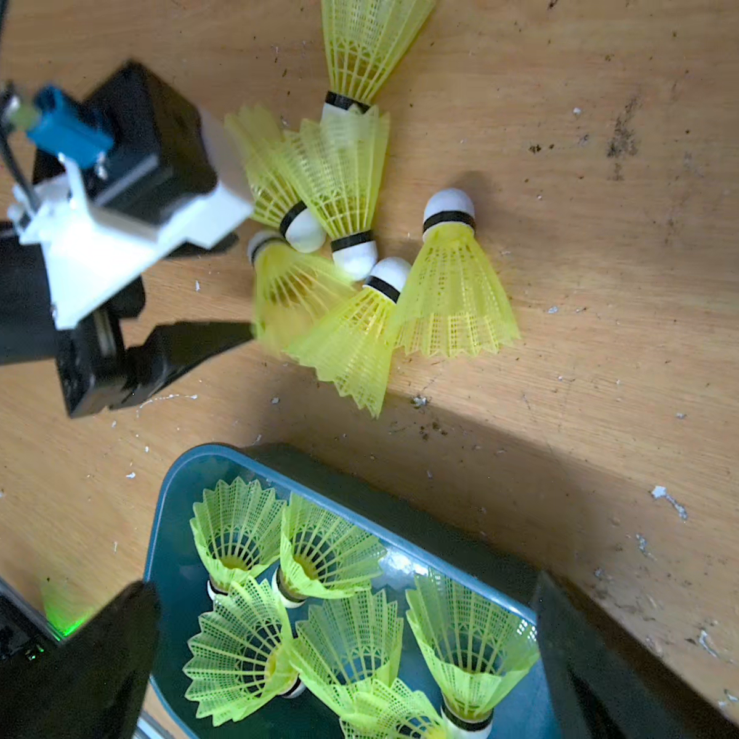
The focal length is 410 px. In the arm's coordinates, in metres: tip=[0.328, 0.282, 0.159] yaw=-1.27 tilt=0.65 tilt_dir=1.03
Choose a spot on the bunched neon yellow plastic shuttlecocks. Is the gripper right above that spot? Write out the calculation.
Bunched neon yellow plastic shuttlecocks: at (353, 192)
Going straight down, the gripper lands at: (457, 467)
Error right in the image ≈ -0.052 m
Error up in the image ≈ 0.142 m
Image right, in the arm's axes = (cos(yaw), sin(yaw)) = (cos(-1.27), sin(-1.27)) = (0.296, -0.955)
Image up, in the arm's axes = (-sin(yaw), cos(yaw)) = (0.955, 0.296)
Move = error right × image right + error up × image up = -0.052 × (0.296, -0.955) + 0.142 × (0.955, 0.296) = (0.120, 0.092) m
Target = tip + move = (0.328, 0.282) + (0.120, 0.092) = (0.448, 0.374) m
Length of the move = √(0.120² + 0.092²) = 0.151 m
Lined up (within 0.02 m)? 0.151 ≥ 0.02, so no
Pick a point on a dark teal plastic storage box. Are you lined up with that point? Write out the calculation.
Dark teal plastic storage box: at (161, 544)
Going straight down, the gripper lands at: (457, 467)
Error right in the image ≈ -0.168 m
Error up in the image ≈ -0.051 m
Image right, in the arm's axes = (cos(yaw), sin(yaw)) = (cos(-1.27), sin(-1.27)) = (0.296, -0.955)
Image up, in the arm's axes = (-sin(yaw), cos(yaw)) = (0.955, 0.296)
Move = error right × image right + error up × image up = -0.168 × (0.296, -0.955) + (-0.051) × (0.955, 0.296) = (-0.098, 0.145) m
Target = tip + move = (0.328, 0.282) + (-0.098, 0.145) = (0.230, 0.427) m
Length of the move = √((-0.098)² + 0.145²) = 0.175 m
Lined up (within 0.02 m)? 0.175 ≥ 0.02, so no
